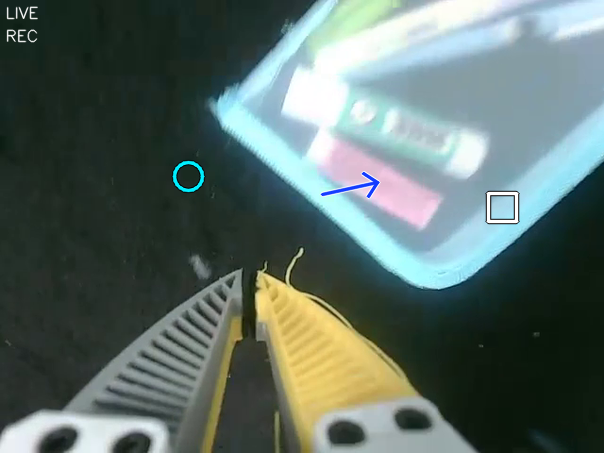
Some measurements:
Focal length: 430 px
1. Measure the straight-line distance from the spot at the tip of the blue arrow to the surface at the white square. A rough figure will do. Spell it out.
fifty-four millimetres
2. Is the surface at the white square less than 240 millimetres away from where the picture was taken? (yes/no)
yes
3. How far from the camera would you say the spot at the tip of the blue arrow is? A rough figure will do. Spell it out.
one hundred eighty-six millimetres
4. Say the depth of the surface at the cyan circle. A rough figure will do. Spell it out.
one hundred eighty-seven millimetres
